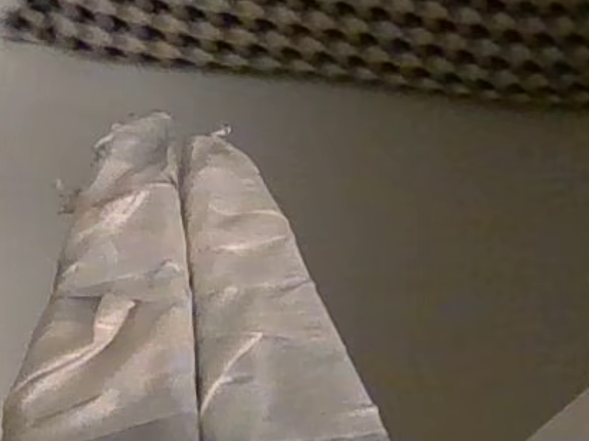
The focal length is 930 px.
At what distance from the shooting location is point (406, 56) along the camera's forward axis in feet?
2.232

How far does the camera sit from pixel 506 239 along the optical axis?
0.614 meters

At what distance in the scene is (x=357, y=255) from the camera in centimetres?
56.8

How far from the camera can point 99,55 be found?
0.629 metres

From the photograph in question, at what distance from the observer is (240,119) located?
62.7cm

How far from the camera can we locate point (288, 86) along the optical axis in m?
0.660

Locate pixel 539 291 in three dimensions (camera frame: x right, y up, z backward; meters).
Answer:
(0.137, -0.041, -0.589)

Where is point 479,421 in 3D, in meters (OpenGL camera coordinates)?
(0.090, -0.102, -0.509)

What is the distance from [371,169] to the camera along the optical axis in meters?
0.622

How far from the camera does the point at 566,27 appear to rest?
69.9 cm

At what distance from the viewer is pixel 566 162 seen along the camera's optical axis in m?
0.683

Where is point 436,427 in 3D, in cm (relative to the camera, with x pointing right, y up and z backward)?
(6.8, -10.5, -50.1)
